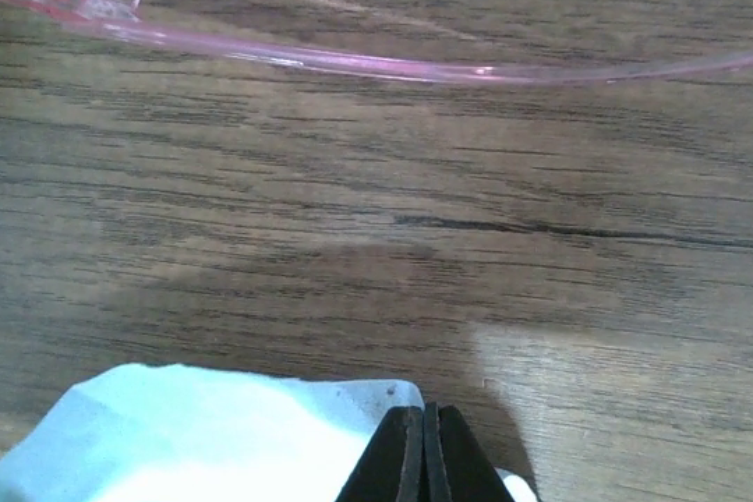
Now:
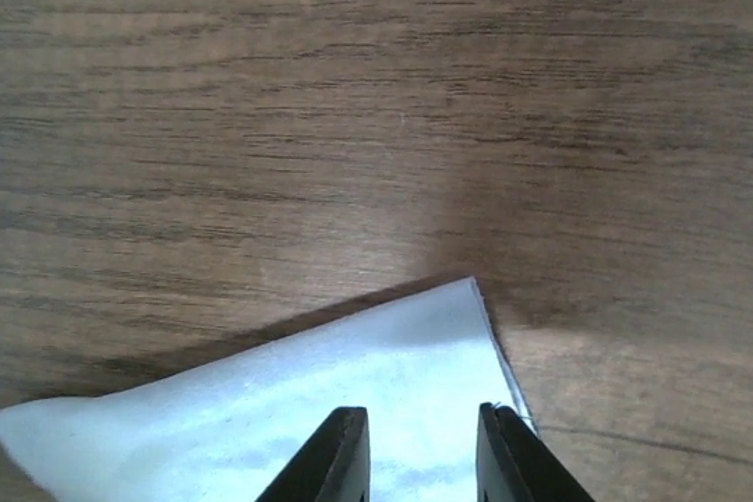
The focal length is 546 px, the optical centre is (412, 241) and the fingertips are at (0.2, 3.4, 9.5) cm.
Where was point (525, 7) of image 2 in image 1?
[597, 307]
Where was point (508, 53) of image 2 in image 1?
[581, 341]
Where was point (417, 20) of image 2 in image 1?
[502, 306]
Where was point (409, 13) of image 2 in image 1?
[495, 300]
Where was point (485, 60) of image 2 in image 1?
[561, 344]
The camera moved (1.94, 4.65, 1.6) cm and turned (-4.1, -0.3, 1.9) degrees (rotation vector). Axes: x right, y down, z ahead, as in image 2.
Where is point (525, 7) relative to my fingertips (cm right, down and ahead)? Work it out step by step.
Match in image 1: (597, 307)
Lens distortion: small
Corrected for the turn = (597, 307) rotated by (4.1, 0.3, -1.9) degrees = (601, 262)
Shift in y = 262 - 7 = 255 px
Pixels from centre = 262 - 241 = 21 px
Depth = (focal length × move down - pixels from centre × move ahead) / shift = (546 × 4.65 - 21 × 1.6) / 255 = (2538.9 - 33.6) / 255 = 2505.3 / 255 = 9.8 cm
Right of the camera = (x - centre x) × depth / focal length = (525 - 412) × 9.8 / 546 = 2.0 cm
Down from the camera = (y - centre y) × depth / focal length = (7 - 241) × 9.8 / 546 = -4.2 cm
From the fingertips = (right, down, depth) - fingertips = (2.0, -4.2, 9.8) - (0.2, 3.4, 9.5) = (1.8, -7.6, 0.3) cm
Between the fingers? no
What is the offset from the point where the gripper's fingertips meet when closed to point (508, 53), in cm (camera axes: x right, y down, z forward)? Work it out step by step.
Match in image 1: (581, 341)
Lens distortion: small
Corrected for the turn = (581, 341) rotated by (4.1, 0.3, -1.9) degrees = (585, 296)
Shift in y = 296 - 53 = 243 px
Pixels from centre = 296 - 241 = 55 px
Depth = (focal length × move down - pixels from centre × move ahead) / shift = (546 × 4.65 - 55 × 1.6) / 243 = (2538.9 - 88) / 243 = 2450.9 / 243 = 10.1 cm
Right of the camera = (x - centre x) × depth / focal length = (508 - 412) × 10.1 / 546 = 1.8 cm
Down from the camera = (y - centre y) × depth / focal length = (53 - 241) × 10.1 / 546 = -3.5 cm
From the fingertips = (right, down, depth) - fingertips = (1.8, -3.5, 10.1) - (0.2, 3.4, 9.5) = (1.6, -6.9, 0.6) cm
Between the fingers? no
